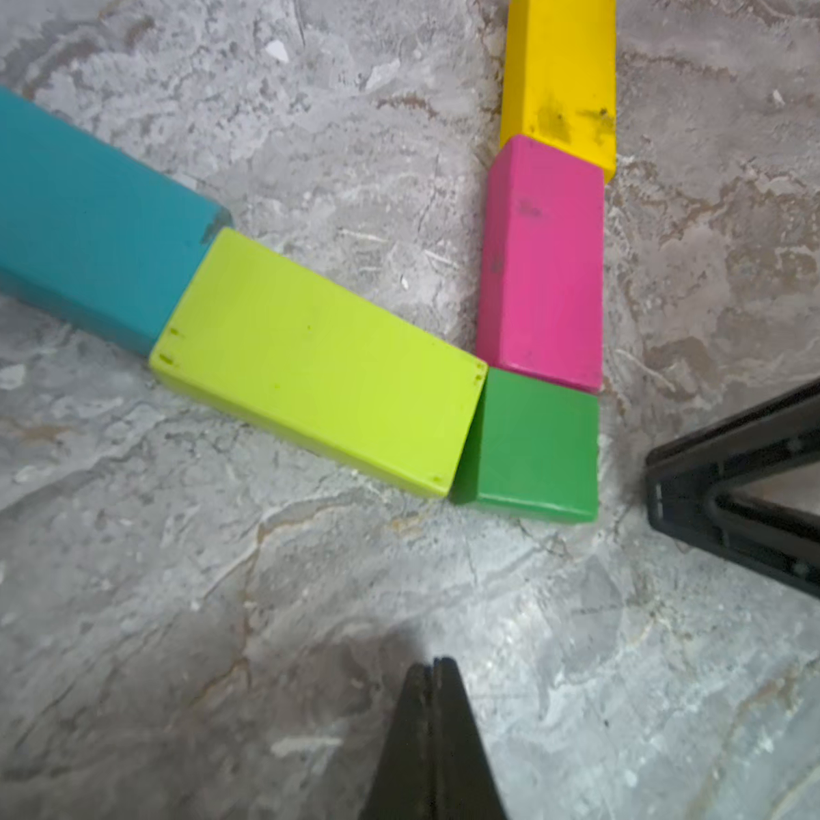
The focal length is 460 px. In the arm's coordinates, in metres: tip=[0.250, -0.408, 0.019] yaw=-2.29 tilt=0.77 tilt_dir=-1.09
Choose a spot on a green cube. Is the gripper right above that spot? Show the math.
Green cube: pixel (534, 448)
Going straight down, the gripper lands at: (426, 674)
Gap right in the picture ≈ 0.019 m
Gap up in the picture ≈ 0.044 m
Picture right, in the arm's axes = (cos(yaw), sin(yaw)) = (cos(-2.29), sin(-2.29)) = (-0.659, -0.752)
Picture up, in the arm's axes = (-sin(yaw), cos(yaw)) = (0.752, -0.659)
Move = gap right * picture right + gap up * picture up = 0.019 * (-0.659, -0.752) + 0.044 * (0.752, -0.659) = (0.021, -0.043) m
Target = tip + move = (0.250, -0.408) + (0.021, -0.043) = (0.271, -0.451) m
Distance to move = sqrt(0.021^2 + (-0.043)^2) = 0.048 m
Lined up (within 0.02 m)? 0.048 >= 0.02, so no
